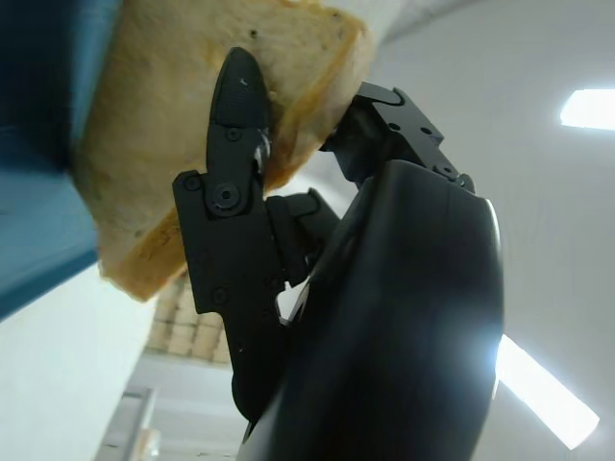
- Could you estimate how far the spot at [73, 262] is from the camera?
A: 111 mm
B: 219 mm
C: 433 mm
- B
- Judging by depth only, is the spot at [213, 159] nearer to the viewer than the spot at [81, 258]?
A: Yes
B: No
- A
- hey which is further back, the spot at [74, 260] or the spot at [219, 205]
A: the spot at [74, 260]
B: the spot at [219, 205]
- A
- Depth to the spot at [223, 141], please.
A: 368 mm
B: 82 mm
C: 173 mm
D: 782 mm
- B
- depth of the spot at [190, 176]
A: 49 mm
B: 79 mm
- B
- Kindly provide the distance between the spot at [219, 205] and the spot at [73, 262].
A: 210 mm
B: 454 mm
C: 983 mm
D: 2128 mm
- A
- Estimate how far the spot at [190, 176] lies from the spot at [81, 258] in the physical scene.
A: 211 mm
B: 143 mm
C: 311 mm
- A
